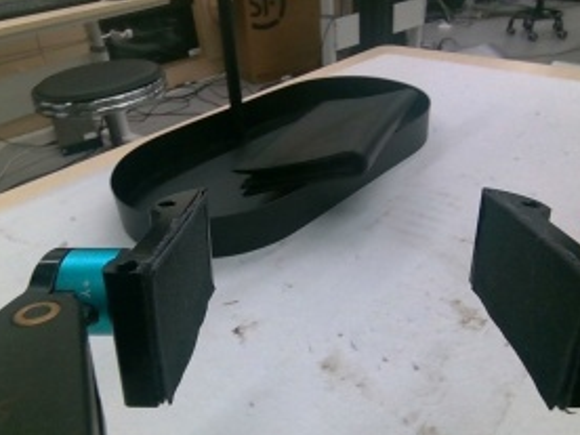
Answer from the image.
Input: Find the depth of the spot at [217, 366].
A) 217 millimeters B) 130 millimeters
Output: A)
Input: Distance of the spot at [507, 47] from the lens?
A) 5359 millimeters B) 2883 millimeters
Output: B)
Input: The spot at [253, 167] and the spot at [221, 341]: which one is nearer to the camera?
A) the spot at [253, 167] B) the spot at [221, 341]
Output: B)
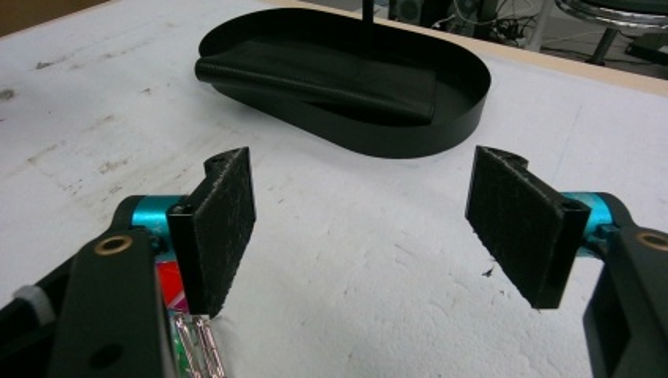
Input: Find the depth of the spot at [62, 52].
A) 431 millimeters B) 669 millimeters C) 180 millimeters D) 278 millimeters
Output: A)
Input: Distance of the spot at [517, 144] from the lens?
A) 60 millimeters B) 265 millimeters C) 126 millimeters
Output: B)
Input: The spot at [463, 246] and the spot at [605, 125]: which one is nearer to the camera?
A) the spot at [463, 246] B) the spot at [605, 125]
Output: A)
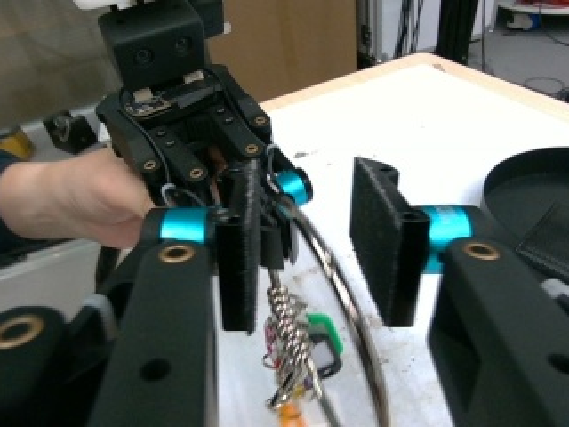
Input: Find the depth of the spot at [105, 331].
A) 68 millimeters B) 107 millimeters
Output: A)
Input: Distance of the spot at [296, 80] from the lens?
A) 1102 millimeters B) 3466 millimeters C) 1954 millimeters D) 6148 millimeters
Output: C)
Input: The spot at [333, 212] and the spot at [91, 378]: which one is nearer to the camera?
A) the spot at [333, 212] B) the spot at [91, 378]
Output: B)
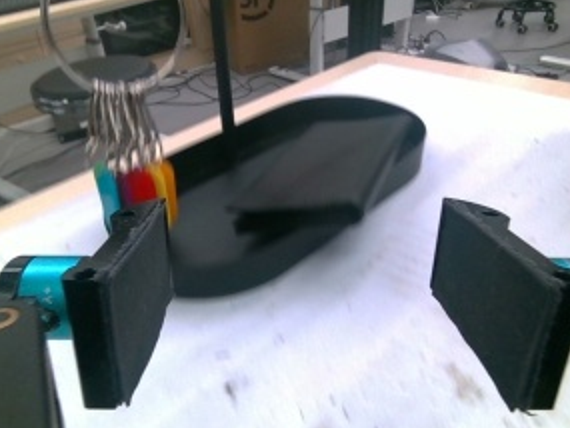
Input: Find the depth of the spot at [409, 415].
A) 204 millimeters B) 47 millimeters C) 98 millimeters
Output: A)
Input: Distance of the spot at [215, 339] from the lens?
A) 412 millimeters B) 146 millimeters C) 245 millimeters D) 87 millimeters
Output: C)
Input: The spot at [49, 113] and the spot at [211, 377]: which one is nearer to the camera?
A) the spot at [211, 377] B) the spot at [49, 113]
Output: A)
